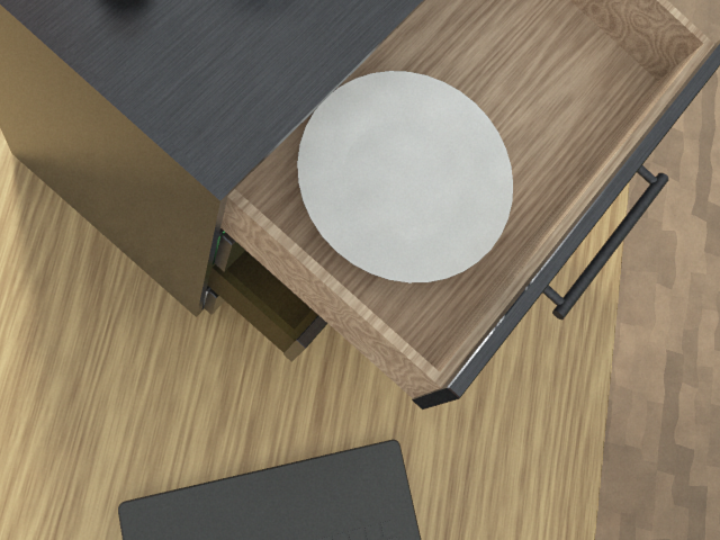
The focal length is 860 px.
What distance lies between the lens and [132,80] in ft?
1.943

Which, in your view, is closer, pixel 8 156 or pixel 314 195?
pixel 314 195

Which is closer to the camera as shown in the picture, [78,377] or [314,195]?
[314,195]

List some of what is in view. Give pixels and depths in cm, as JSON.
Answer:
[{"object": "plate", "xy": [405, 177], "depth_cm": 72.7}]

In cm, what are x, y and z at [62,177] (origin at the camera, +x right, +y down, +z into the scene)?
(-30.5, -9.5, 89.2)

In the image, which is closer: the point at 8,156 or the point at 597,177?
the point at 597,177

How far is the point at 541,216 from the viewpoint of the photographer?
75.1 cm

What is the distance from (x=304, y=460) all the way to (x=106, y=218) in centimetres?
34.1

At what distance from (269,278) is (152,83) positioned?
1.106 feet

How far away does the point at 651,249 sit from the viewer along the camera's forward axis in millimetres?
2137

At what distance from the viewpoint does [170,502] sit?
925mm

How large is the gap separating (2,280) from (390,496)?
493mm

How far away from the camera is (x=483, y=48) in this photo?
77.9 centimetres

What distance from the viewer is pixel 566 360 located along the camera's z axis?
107.7 centimetres

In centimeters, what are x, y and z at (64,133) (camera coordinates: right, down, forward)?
(-25.1, -11.6, 74.0)

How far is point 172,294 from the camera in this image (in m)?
0.977

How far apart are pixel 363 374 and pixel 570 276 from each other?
1.006ft

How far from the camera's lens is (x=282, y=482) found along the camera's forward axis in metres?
0.955
